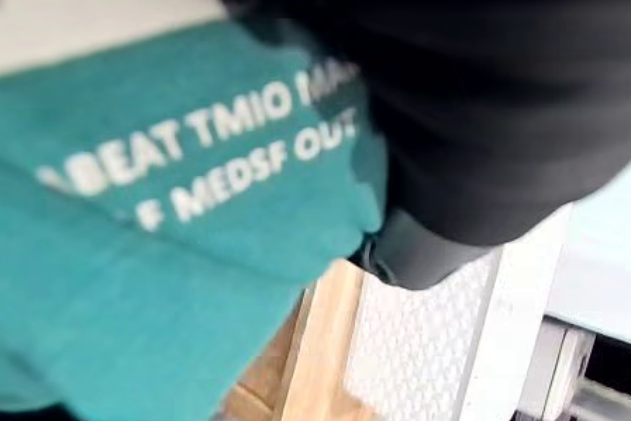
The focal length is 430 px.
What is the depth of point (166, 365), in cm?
6.6
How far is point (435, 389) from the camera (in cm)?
40.7
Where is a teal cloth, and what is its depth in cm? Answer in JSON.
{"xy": [0, 278], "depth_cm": 4.9}
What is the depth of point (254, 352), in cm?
7.7
